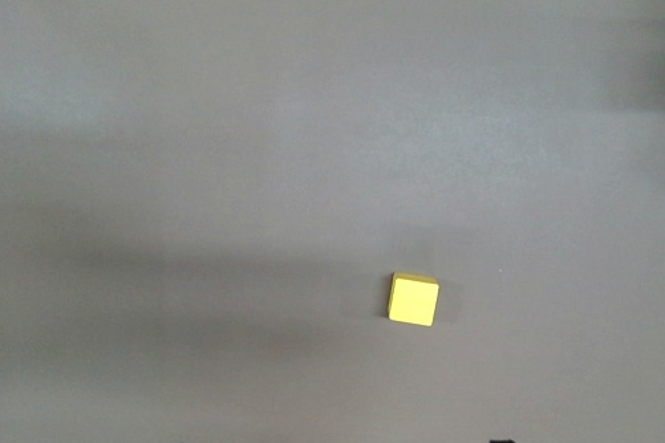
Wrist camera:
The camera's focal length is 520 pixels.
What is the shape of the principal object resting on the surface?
A cube

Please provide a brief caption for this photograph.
Yellow block on a grey surface

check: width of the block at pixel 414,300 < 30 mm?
no

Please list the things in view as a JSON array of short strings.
["yellow block", "grey surface", "dark object at the bottom edge"]

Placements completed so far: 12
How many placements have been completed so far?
A total of 12 placements have been completed so far.

